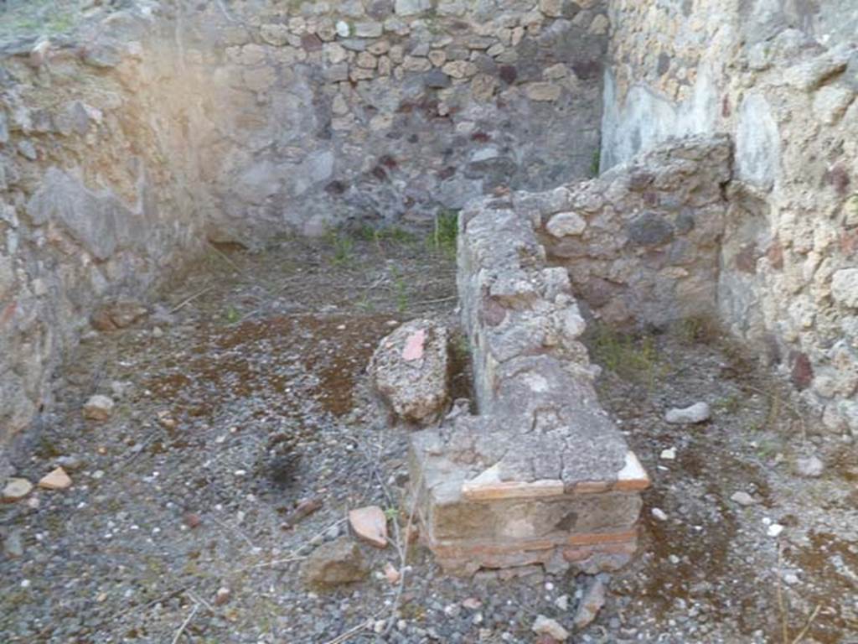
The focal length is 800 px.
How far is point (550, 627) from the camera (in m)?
1.944
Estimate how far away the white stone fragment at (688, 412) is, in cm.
271.9
